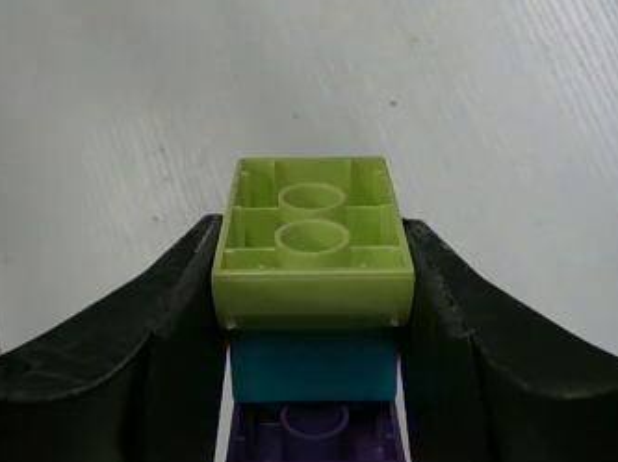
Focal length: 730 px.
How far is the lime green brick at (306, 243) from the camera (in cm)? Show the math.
Actual size ~ 3.1 cm
Edges: (219, 243), (405, 243)
Apparent size = 405 - 219 = 186 px
Distance from the camera = focal length * actual size / apparent size = 730 * 3.1 / 186 = 12.2 cm
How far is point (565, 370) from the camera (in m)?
0.071
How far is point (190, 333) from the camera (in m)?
0.101
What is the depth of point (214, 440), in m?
0.121
